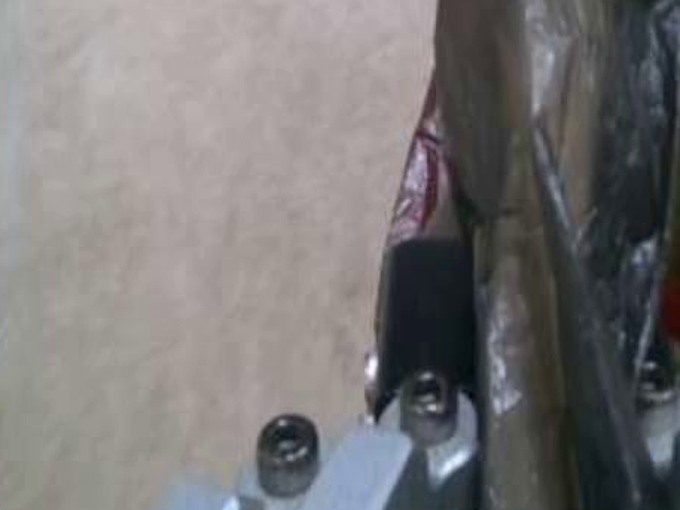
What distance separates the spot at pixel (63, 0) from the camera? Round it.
~0.71 metres.
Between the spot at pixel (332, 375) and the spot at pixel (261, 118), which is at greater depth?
The spot at pixel (261, 118).
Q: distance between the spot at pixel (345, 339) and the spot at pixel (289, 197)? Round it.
~0.11 metres.
